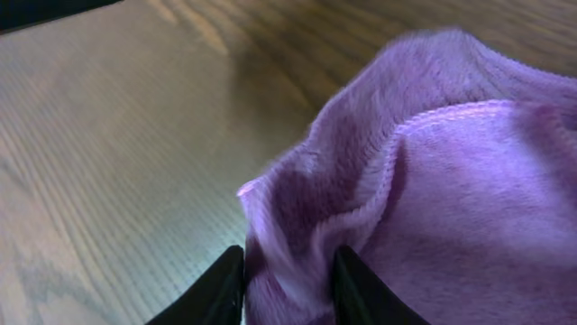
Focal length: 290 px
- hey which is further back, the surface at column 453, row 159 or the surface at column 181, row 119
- The surface at column 181, row 119
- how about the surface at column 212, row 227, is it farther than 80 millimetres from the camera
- Yes
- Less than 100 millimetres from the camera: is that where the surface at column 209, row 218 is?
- No
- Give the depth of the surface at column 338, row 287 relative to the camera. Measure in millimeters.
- Approximately 79 millimetres
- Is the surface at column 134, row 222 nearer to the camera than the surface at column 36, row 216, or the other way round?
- The surface at column 134, row 222
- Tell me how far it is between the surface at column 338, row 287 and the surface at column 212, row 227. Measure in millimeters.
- Approximately 112 millimetres
